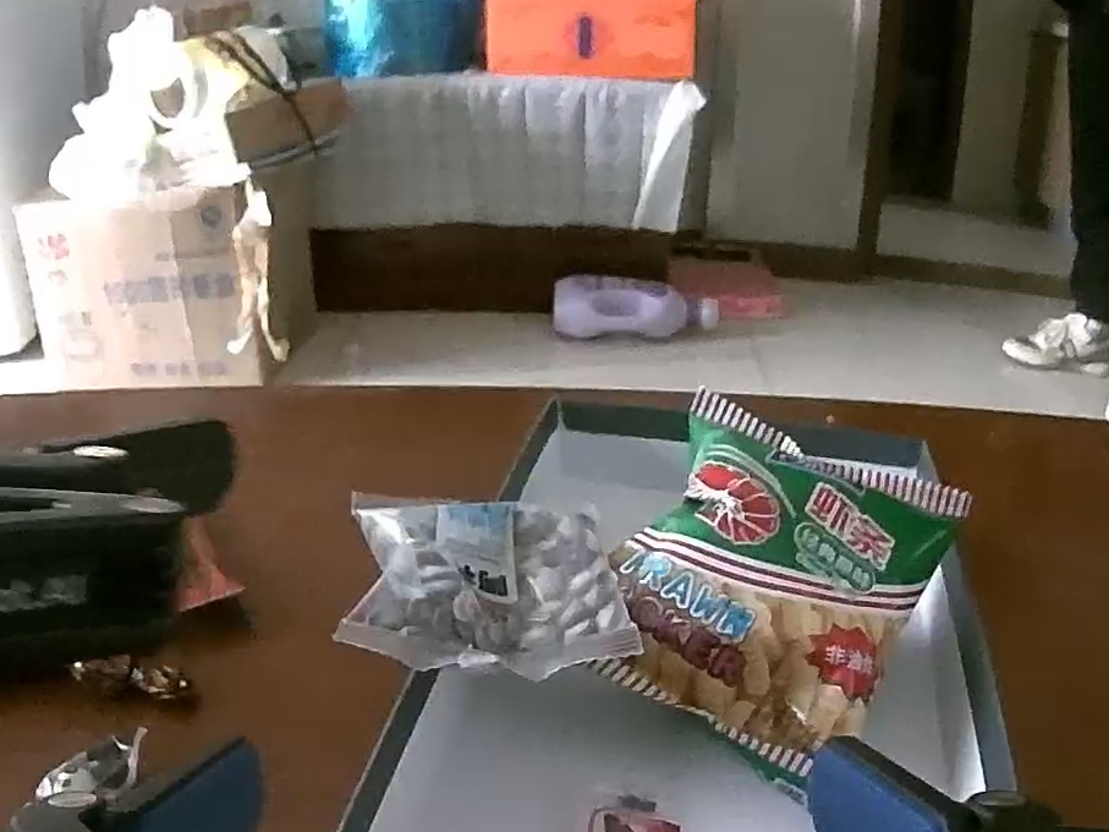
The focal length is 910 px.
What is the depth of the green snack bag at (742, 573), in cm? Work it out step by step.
Physical span ≈ 8.4 cm
Edges: (650, 527), (889, 647)
Span in pixels = √((889 − 650)² + (647 − 527)²) = 267 px
Distance from the camera = focal length × physical span / span in pixels = 910 × 8.4 / 267 = 28.6 cm
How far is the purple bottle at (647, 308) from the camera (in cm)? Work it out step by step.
Physical span ≈ 34.8 cm
Edges: (554, 308), (718, 308)
Span in pixels = 718 − 554 = 164 px
Distance from the camera = focal length × physical span / span in pixels = 910 × 34.8 / 164 = 193.1 cm
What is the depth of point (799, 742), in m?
0.25
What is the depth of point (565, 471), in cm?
40.9
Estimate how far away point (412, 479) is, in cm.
43.8
